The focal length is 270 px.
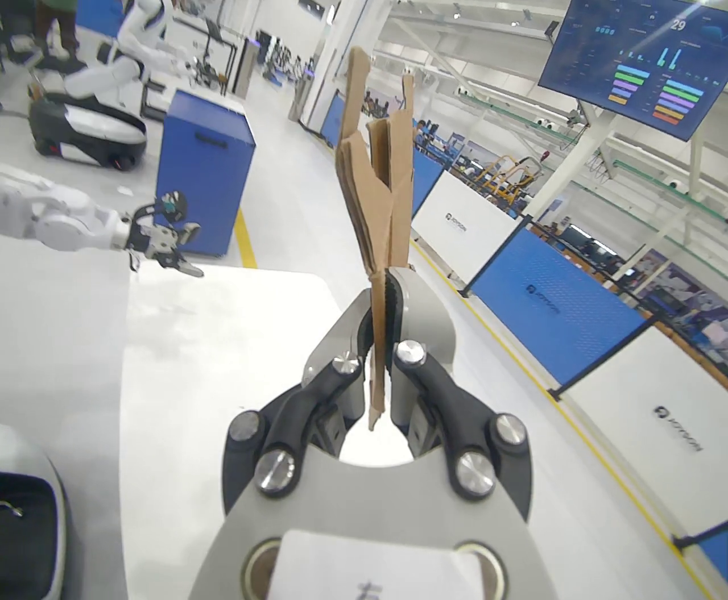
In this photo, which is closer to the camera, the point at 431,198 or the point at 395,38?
the point at 431,198

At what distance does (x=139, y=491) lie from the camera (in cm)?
39.5

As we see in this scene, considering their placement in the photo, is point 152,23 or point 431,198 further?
point 431,198

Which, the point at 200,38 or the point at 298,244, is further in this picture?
the point at 200,38

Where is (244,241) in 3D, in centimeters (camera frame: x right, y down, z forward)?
(-107.7, -37.3, 221.5)

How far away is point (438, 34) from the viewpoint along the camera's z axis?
5537mm

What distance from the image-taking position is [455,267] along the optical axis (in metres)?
3.98

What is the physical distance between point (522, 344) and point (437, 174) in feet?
9.10

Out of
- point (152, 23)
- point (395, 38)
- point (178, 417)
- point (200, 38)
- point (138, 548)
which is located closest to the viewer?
point (138, 548)

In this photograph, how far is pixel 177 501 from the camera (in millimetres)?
413

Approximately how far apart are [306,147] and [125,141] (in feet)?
14.86

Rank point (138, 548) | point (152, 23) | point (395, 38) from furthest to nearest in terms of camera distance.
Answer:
1. point (395, 38)
2. point (152, 23)
3. point (138, 548)

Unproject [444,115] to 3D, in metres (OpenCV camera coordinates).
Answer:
(1.471, -3.677, 5.836)

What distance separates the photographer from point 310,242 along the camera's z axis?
2842 mm

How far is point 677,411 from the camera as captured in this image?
2.02m

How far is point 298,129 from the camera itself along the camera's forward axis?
19.734 ft

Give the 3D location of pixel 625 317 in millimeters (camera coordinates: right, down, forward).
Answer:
(2177, 273, 2366)

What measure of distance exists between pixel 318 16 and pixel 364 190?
785.4 cm

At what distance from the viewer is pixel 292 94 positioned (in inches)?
236.39

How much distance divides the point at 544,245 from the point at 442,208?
1.63 metres

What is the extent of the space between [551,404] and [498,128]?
15.972 ft

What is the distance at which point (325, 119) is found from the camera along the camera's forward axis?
6087 millimetres

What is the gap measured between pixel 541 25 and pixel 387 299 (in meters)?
6.09
